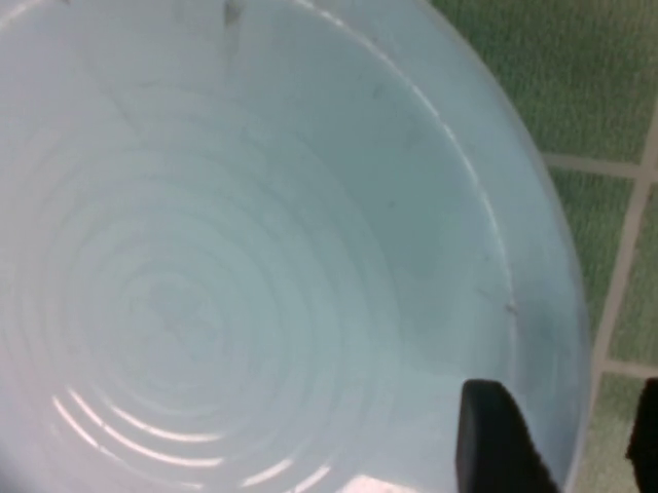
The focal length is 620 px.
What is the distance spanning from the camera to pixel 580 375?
149 millimetres

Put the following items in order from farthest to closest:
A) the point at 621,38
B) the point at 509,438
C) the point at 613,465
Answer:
the point at 613,465, the point at 621,38, the point at 509,438

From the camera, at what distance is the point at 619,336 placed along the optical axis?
0.152m

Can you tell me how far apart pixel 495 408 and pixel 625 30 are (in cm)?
9.1

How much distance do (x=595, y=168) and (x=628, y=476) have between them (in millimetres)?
78

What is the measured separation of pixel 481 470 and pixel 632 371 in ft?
0.297

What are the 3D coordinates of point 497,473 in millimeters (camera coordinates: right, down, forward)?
(23, 28, 80)

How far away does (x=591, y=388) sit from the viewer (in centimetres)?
15.5

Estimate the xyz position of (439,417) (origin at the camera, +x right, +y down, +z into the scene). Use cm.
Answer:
(3.1, 4.2, 16.0)

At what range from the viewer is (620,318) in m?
0.151

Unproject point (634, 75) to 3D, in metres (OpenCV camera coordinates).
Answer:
(0.069, -0.040, 0.137)

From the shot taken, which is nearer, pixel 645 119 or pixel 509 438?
pixel 509 438

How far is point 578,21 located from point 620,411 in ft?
0.308

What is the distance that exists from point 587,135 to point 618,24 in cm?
2.4

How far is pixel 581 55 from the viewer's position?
139 millimetres

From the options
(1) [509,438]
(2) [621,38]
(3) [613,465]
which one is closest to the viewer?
(1) [509,438]

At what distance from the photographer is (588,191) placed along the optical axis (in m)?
0.145

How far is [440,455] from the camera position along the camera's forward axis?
6.37 inches

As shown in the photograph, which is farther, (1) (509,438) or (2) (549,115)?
(2) (549,115)

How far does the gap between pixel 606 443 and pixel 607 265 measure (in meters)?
0.046

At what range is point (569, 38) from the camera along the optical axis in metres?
0.139

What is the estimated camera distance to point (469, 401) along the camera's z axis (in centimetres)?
10.3
